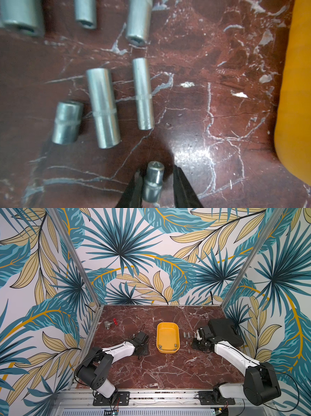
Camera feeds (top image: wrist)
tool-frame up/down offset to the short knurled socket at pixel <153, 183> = down: 0.001 meters
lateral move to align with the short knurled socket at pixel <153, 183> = left: 0.004 meters
